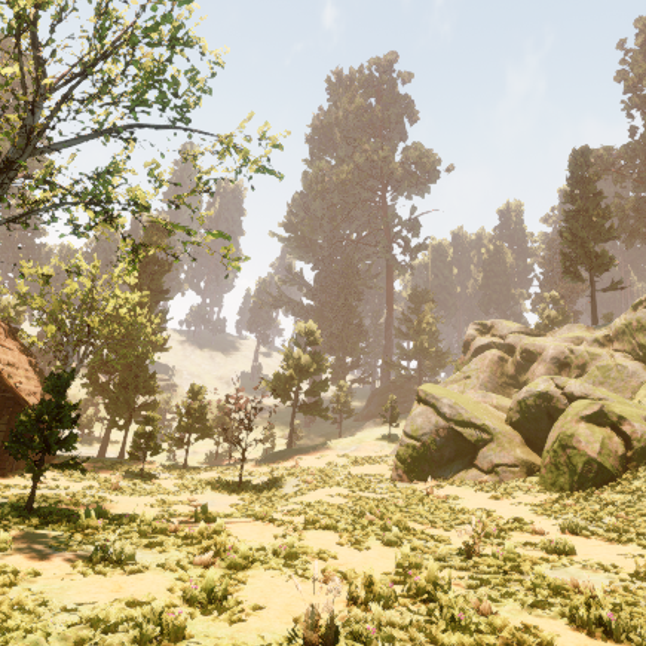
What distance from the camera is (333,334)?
67.6 metres

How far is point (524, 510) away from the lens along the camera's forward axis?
15960 mm

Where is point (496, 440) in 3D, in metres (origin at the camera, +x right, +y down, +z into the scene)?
(8.11, 5.42, 22.01)

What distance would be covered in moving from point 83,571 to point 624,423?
759 inches

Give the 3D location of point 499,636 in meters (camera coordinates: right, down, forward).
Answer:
(2.22, 3.90, 5.99)

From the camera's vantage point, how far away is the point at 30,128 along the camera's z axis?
43.8 ft

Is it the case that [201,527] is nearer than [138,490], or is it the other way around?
[201,527]

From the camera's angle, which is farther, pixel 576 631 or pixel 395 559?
pixel 395 559

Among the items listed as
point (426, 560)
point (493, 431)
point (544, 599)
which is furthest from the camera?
point (493, 431)

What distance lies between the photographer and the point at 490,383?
111 ft

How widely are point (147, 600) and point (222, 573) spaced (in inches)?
68.4

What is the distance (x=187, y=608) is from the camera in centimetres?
625

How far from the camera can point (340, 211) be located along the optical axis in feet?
243

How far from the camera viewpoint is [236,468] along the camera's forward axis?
121ft

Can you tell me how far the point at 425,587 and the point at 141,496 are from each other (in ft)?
57.3

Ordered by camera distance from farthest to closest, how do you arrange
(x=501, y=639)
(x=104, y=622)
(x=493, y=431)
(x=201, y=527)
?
(x=493, y=431) > (x=201, y=527) > (x=501, y=639) > (x=104, y=622)

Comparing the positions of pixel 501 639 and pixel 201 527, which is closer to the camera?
pixel 501 639

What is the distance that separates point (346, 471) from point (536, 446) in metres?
10.9

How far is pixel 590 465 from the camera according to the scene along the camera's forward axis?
17.6 metres

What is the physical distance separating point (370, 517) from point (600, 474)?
9.68m

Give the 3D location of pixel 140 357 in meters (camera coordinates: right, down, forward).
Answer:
(-14.62, 2.69, 38.88)

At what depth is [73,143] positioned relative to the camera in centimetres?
1393

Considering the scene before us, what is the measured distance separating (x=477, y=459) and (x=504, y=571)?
13.8 meters
